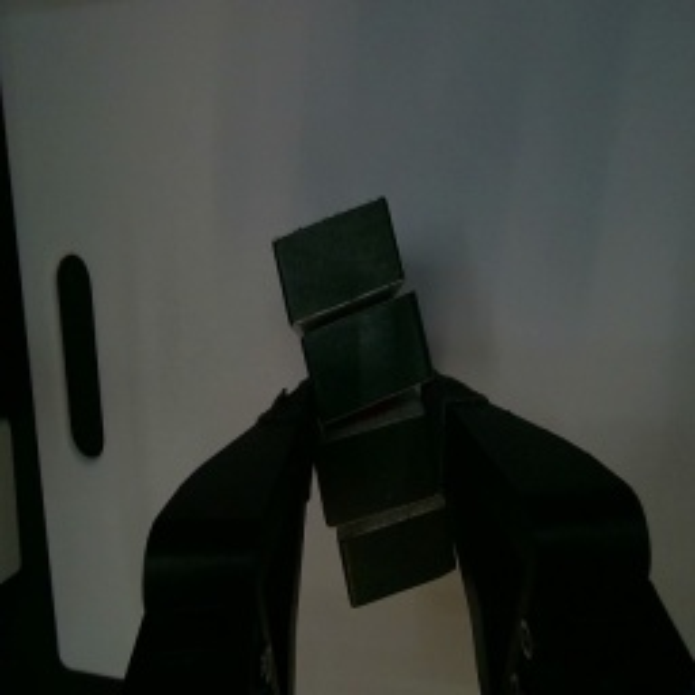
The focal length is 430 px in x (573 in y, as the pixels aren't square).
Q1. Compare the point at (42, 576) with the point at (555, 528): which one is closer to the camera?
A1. Of the point at (42, 576) and the point at (555, 528), the shallower in depth is the point at (555, 528).

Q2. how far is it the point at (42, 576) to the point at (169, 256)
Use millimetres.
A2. The segment joining the point at (42, 576) and the point at (169, 256) has a length of 153 mm.

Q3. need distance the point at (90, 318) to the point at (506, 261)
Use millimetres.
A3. The point at (90, 318) and the point at (506, 261) are 188 mm apart.

